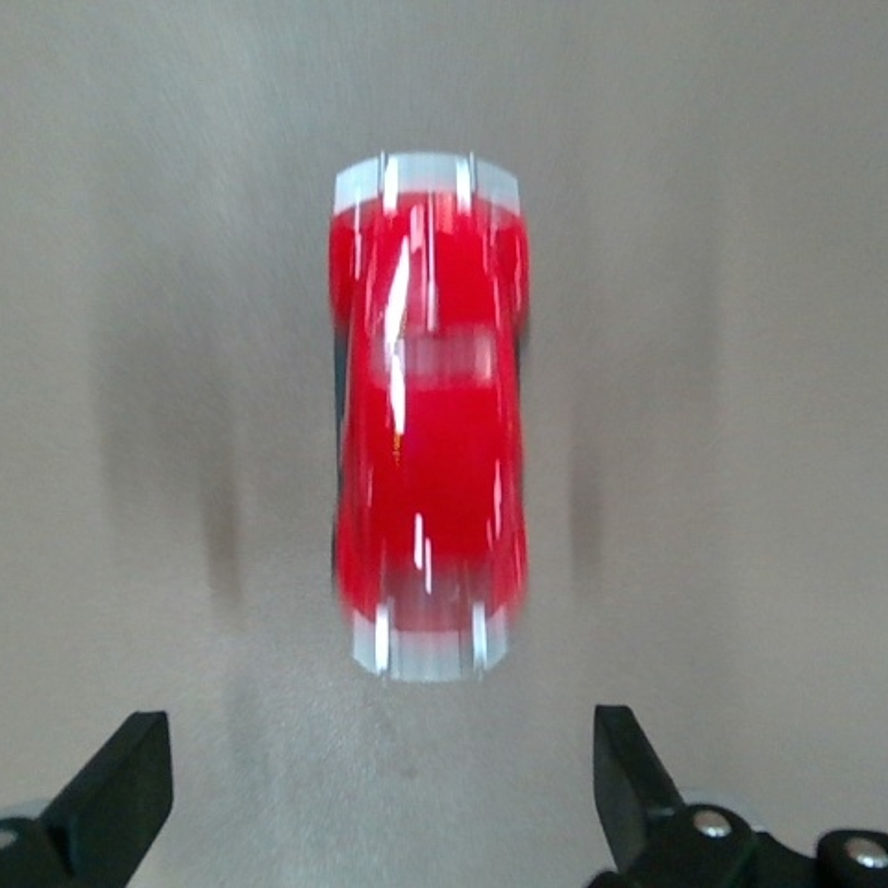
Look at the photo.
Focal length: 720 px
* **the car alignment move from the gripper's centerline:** Right: 0 inches and up: 4 inches
